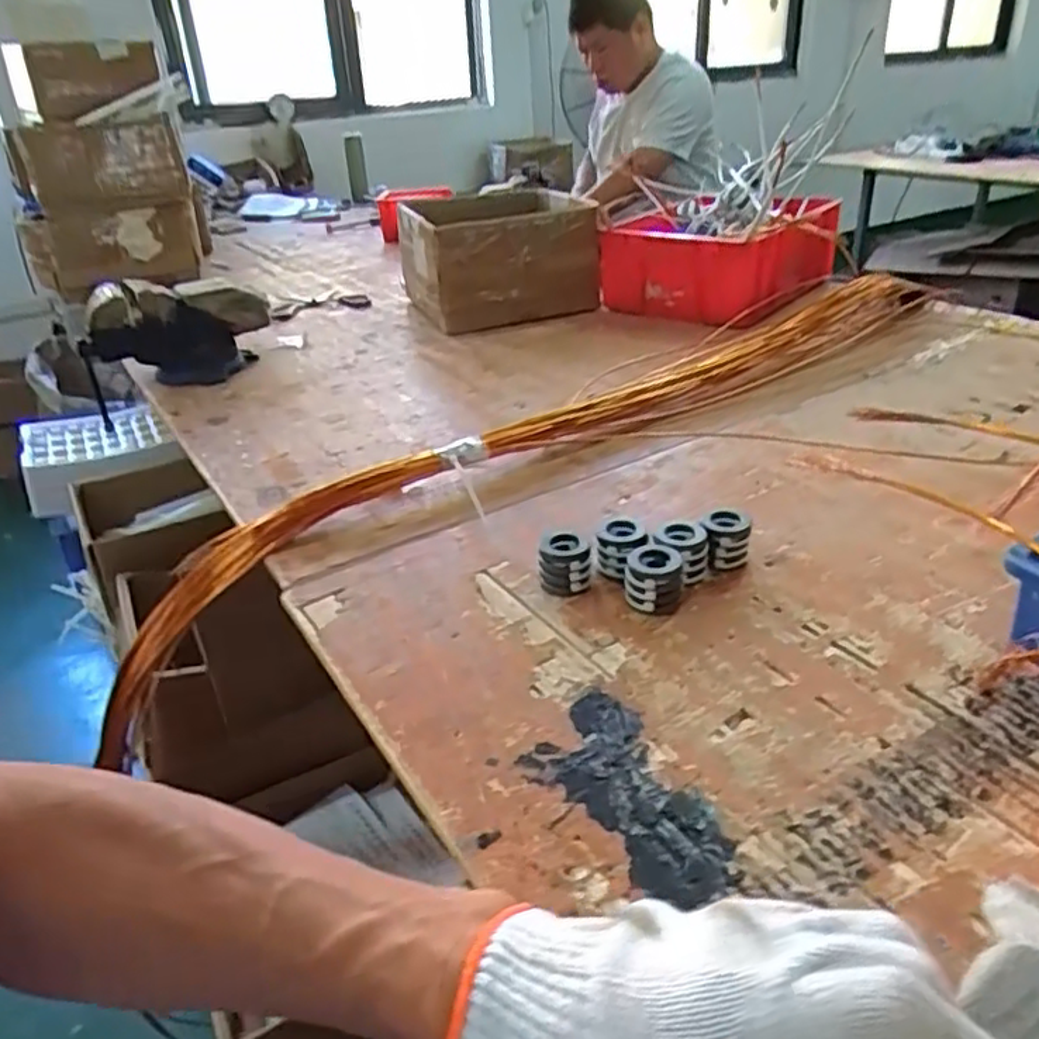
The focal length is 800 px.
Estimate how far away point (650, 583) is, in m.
0.673
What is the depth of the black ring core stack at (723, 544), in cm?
73.6
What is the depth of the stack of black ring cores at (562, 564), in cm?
72.1
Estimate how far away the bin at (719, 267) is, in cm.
151.4
